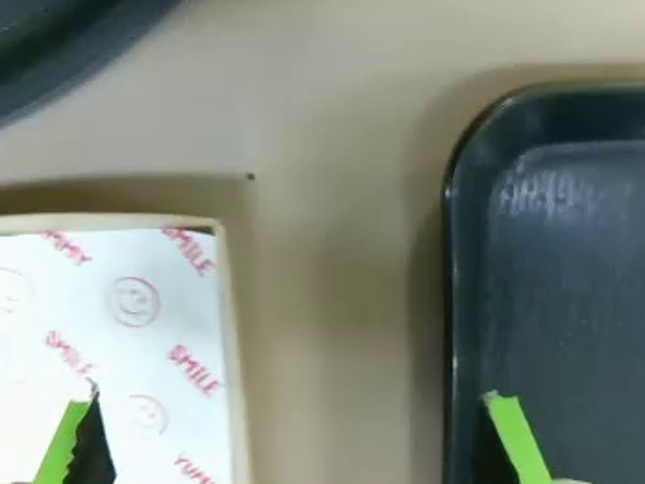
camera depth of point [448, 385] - 7.5 inches
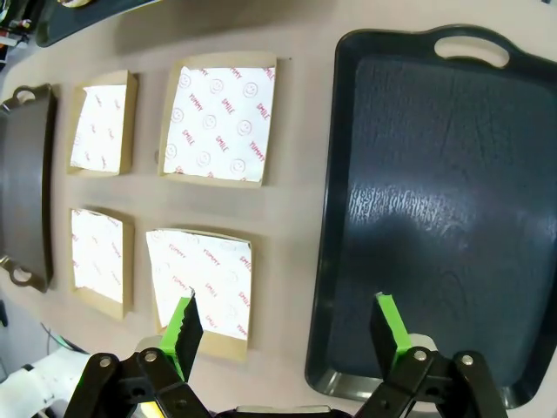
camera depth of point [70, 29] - 9.9 inches
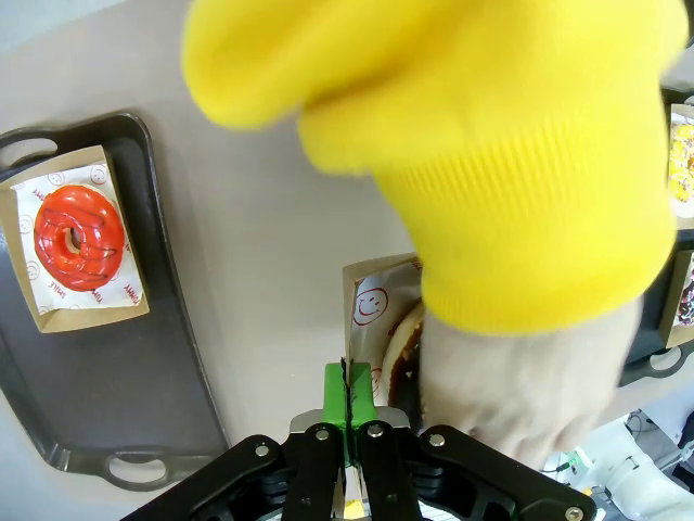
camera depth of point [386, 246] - 13.5 inches
